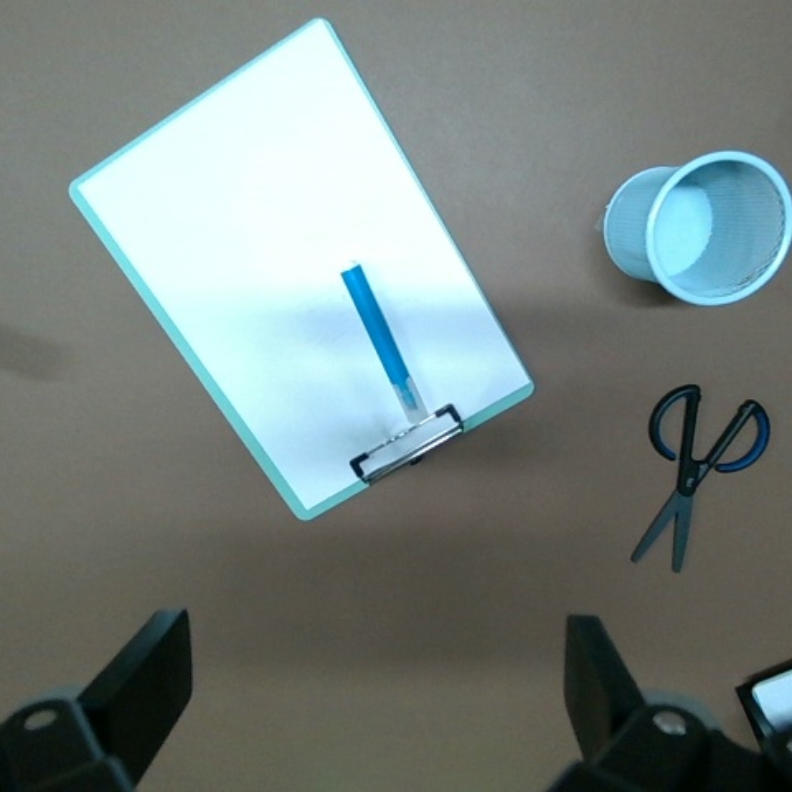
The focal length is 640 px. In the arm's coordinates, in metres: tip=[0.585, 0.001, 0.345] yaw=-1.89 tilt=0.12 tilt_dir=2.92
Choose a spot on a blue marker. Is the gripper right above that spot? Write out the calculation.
Blue marker: pixel (377, 325)
Where the gripper would land: (402, 377)
Gap right in the image: about -0.018 m
Gap up in the image: about 0.039 m
Image right, in the arm's axes = (cos(yaw), sin(yaw)) = (cos(-1.89), sin(-1.89)) = (-0.314, -0.949)
Image up, in the arm's axes = (-sin(yaw), cos(yaw)) = (0.949, -0.314)
Move = gap right * image right + gap up * image up = -0.018 * (-0.314, -0.949) + 0.039 * (0.949, -0.314) = (0.043, 0.005) m
Goal = tip + move = (0.585, 0.001) + (0.043, 0.005) = (0.628, 0.006) m
Distance to move = sqrt(0.043^2 + 0.005^2) = 0.043 m
Lined up (within 0.02 m)? 0.043 >= 0.02, so no
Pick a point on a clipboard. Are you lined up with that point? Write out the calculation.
Clipboard: pixel (278, 182)
Where the gripper would land: (402, 377)
Gap right in the image: about -0.087 m
Gap up in the image: about 0.143 m
Image right, in the arm's axes = (cos(yaw), sin(yaw)) = (cos(-1.89), sin(-1.89)) = (-0.314, -0.949)
Image up, in the arm's axes = (-sin(yaw), cos(yaw)) = (0.949, -0.314)
Move = gap right * image right + gap up * image up = -0.087 * (-0.314, -0.949) + 0.143 * (0.949, -0.314) = (0.163, 0.038) m
Goal = tip + move = (0.585, 0.001) + (0.163, 0.038) = (0.748, 0.039) m
Distance to move = sqrt(0.163^2 + 0.038^2) = 0.167 m
Lined up (within 0.02 m)? 0.167 >= 0.02, so no
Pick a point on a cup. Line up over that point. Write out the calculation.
Cup: pixel (703, 230)
Where the gripper would land: (402, 377)
Gap right in the image: about 0.223 m
Gap up in the image: about 0.107 m
Image right, in the arm's axes = (cos(yaw), sin(yaw)) = (cos(-1.89), sin(-1.89)) = (-0.314, -0.949)
Image up, in the arm's axes = (-sin(yaw), cos(yaw)) = (0.949, -0.314)
Move = gap right * image right + gap up * image up = 0.223 * (-0.314, -0.949) + 0.107 * (0.949, -0.314) = (0.032, -0.245) m
Goal = tip + move = (0.585, 0.001) + (0.032, -0.245) = (0.617, -0.244) m
Distance to move = sqrt(0.032^2 + (-0.245)^2) = 0.247 m
Lined up to begin with (within 0.02 m)? 0.247 >= 0.02, so no
